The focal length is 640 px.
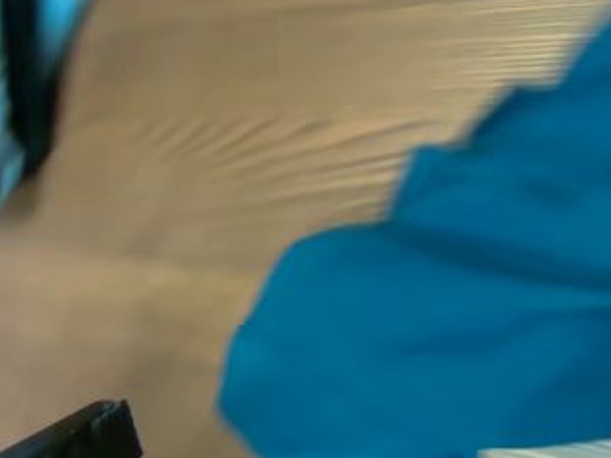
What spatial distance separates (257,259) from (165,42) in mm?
216

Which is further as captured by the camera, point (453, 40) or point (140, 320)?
point (140, 320)

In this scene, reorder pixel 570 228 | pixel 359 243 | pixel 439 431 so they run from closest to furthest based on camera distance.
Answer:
pixel 570 228 → pixel 439 431 → pixel 359 243

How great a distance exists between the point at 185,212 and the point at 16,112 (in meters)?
0.189

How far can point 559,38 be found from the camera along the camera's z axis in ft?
1.239

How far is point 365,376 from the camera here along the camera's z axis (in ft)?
1.271

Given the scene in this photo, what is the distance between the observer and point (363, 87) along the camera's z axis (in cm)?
45.8

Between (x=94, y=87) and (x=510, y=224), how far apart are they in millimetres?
434

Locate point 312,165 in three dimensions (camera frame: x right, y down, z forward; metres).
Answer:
(0.007, -0.047, 0.478)

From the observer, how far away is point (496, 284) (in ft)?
1.086

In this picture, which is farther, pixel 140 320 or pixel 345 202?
pixel 140 320

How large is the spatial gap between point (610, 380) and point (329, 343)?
0.170 meters

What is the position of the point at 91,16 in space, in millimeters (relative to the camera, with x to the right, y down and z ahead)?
(-197, -200, 634)

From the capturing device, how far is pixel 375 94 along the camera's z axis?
1.483 feet

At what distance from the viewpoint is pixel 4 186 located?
2.021 feet

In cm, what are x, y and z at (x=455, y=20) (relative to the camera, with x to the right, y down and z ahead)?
(10.2, -14.3, 41.9)

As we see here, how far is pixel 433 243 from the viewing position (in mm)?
365

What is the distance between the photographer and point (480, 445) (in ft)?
1.158

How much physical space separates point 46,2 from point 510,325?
0.510 m

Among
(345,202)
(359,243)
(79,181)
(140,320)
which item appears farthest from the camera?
(79,181)

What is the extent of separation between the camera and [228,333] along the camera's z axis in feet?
1.677

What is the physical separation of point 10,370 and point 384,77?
45.5 cm

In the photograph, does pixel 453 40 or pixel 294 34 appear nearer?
pixel 453 40
